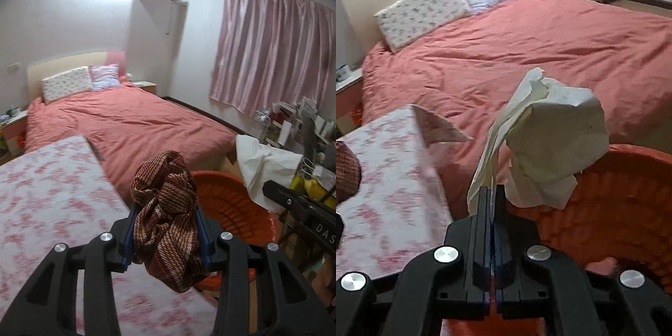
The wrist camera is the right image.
The pink bed located at <541, 54> lies at roughly 1.1 meters from the camera.
The range from the camera to the point at <473, 69> is 1.2 meters.
The actual distance between the pink bed located at <541, 54> and the point at <570, 211> is close to 0.9 meters.
